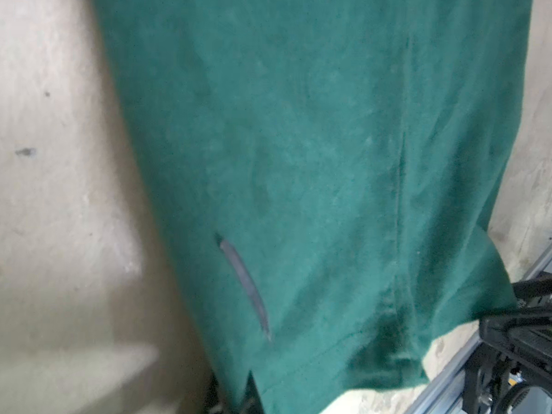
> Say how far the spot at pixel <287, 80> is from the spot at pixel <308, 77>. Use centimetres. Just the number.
0.8
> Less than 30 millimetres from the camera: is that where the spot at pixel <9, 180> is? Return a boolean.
false
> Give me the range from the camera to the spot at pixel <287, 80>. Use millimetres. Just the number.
88
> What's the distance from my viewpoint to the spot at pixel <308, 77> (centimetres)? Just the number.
9.2
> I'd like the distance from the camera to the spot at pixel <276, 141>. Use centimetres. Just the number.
8.9
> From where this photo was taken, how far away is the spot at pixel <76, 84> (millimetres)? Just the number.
63
